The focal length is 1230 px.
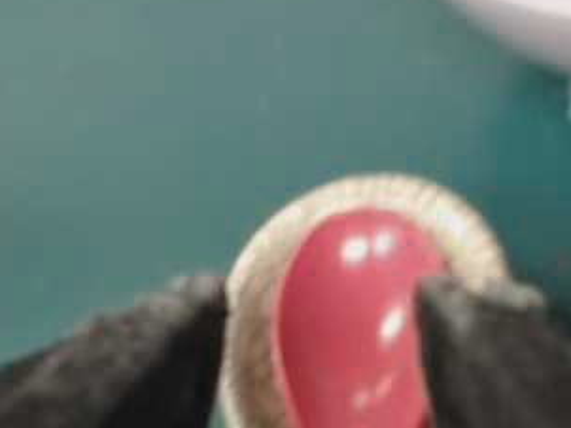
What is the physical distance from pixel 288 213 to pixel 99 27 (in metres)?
0.138

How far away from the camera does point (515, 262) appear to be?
283 millimetres

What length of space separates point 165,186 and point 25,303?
0.158 ft

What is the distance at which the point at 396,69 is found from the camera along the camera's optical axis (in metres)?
0.338

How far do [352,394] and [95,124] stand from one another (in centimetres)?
14.7

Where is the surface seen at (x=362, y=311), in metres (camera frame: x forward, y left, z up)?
(0.251, -0.016, -0.020)

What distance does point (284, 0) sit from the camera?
0.372 m

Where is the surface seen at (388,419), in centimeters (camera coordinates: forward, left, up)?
(23.1, -2.0, -3.9)

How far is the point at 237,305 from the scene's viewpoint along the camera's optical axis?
0.861ft

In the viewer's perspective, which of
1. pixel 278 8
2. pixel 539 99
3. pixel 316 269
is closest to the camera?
pixel 316 269

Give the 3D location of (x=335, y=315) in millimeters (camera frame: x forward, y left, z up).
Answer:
(252, -10, -21)

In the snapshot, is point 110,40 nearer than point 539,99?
No

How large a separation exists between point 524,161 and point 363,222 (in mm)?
60

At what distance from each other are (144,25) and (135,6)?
0.037 feet

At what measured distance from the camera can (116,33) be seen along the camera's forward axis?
0.381 m

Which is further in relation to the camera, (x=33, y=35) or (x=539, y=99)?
(x=33, y=35)

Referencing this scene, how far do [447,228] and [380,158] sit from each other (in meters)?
0.060

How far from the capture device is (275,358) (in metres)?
0.260

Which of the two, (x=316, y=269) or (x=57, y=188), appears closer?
(x=316, y=269)

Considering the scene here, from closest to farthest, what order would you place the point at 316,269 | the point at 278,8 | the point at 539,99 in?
the point at 316,269 < the point at 539,99 < the point at 278,8

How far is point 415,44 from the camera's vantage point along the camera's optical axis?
344mm

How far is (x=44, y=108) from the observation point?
36.4cm

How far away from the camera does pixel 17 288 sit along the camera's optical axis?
0.317 m
